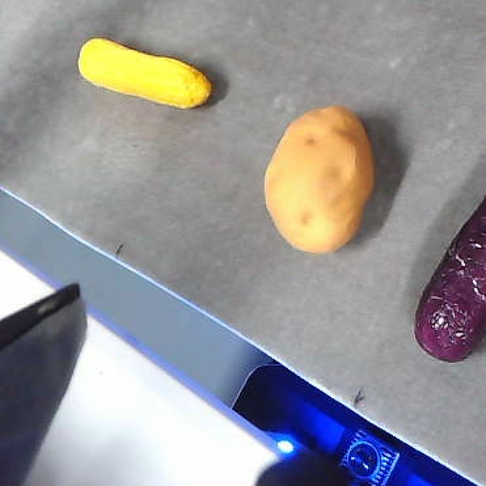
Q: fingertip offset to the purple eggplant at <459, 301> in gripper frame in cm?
right 8.7, down 9.6, forward 15.1

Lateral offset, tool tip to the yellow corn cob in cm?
left 10.3

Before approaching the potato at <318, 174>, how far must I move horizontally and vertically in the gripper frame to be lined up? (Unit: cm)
right 1.5, down 4.6

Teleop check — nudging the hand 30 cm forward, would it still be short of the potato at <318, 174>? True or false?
false

